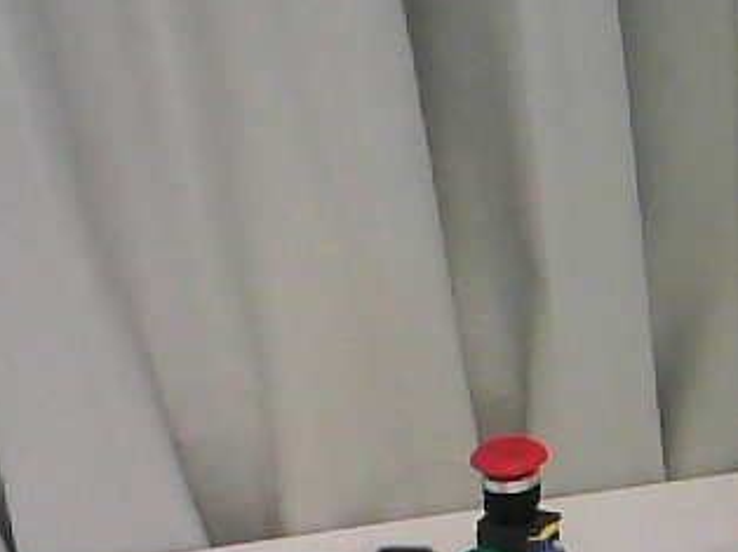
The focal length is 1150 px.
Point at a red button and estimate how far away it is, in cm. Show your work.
Position in the image: (506, 459)
Opposite edges: (471, 458), (546, 458)
Size in pixels = 546 - 471 = 75 px
Physical size ≈ 3.7 cm
Distance from the camera = focal length * physical size / size in pixels = 1150 * 3.7 / 75 = 56.7 cm
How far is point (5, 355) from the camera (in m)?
0.627
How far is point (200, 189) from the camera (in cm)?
62.5
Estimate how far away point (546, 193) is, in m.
0.604
